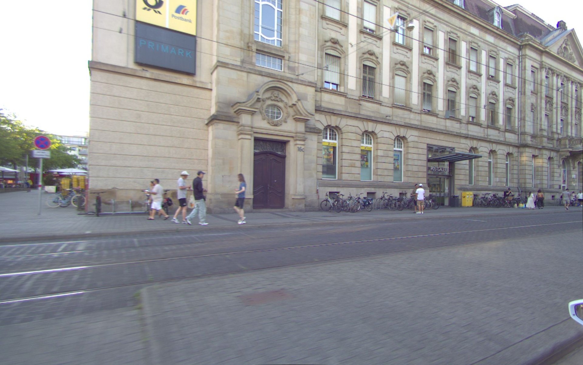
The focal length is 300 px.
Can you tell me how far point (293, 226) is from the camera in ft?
35.9

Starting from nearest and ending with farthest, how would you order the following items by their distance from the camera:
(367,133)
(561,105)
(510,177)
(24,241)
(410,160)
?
(24,241)
(367,133)
(410,160)
(510,177)
(561,105)

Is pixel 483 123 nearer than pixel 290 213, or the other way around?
pixel 290 213

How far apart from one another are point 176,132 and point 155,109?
1.50 meters

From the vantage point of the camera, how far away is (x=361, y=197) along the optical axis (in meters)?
19.0

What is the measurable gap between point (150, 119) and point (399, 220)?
13279mm

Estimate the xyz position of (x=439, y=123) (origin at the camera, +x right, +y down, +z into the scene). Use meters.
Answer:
(12.81, -5.14, 26.27)

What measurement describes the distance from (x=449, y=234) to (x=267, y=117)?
1092 cm

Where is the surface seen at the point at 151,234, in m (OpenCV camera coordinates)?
(-4.01, 1.36, 8.43)

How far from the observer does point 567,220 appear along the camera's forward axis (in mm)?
14992

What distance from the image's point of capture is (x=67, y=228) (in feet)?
27.5

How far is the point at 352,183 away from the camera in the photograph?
2094 centimetres

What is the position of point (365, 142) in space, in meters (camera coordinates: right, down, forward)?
(5.40, -3.02, 22.49)

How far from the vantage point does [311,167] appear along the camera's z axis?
18.6 metres

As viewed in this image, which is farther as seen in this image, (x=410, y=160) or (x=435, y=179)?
(x=435, y=179)

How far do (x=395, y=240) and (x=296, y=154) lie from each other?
10.3 meters

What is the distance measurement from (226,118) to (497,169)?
95.5 ft

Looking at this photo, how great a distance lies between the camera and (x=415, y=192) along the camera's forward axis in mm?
18311

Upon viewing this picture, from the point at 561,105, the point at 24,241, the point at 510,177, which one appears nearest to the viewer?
the point at 24,241

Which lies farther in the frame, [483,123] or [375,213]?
[483,123]

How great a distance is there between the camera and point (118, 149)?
14.7 meters

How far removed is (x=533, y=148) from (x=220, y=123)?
3552cm

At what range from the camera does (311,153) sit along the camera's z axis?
18.6 meters
